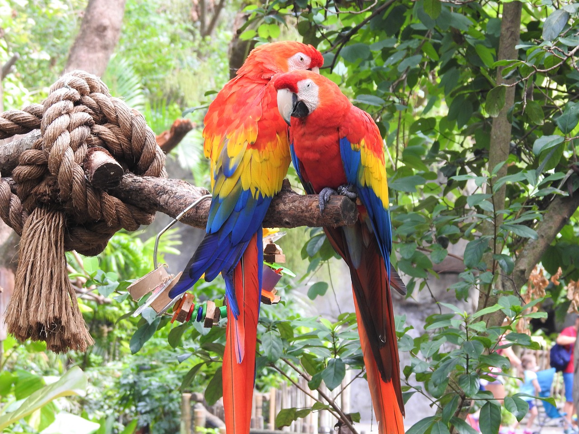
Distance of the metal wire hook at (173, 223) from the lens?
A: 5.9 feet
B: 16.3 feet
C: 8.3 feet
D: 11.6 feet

A

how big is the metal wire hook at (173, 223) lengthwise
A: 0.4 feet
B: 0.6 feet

B

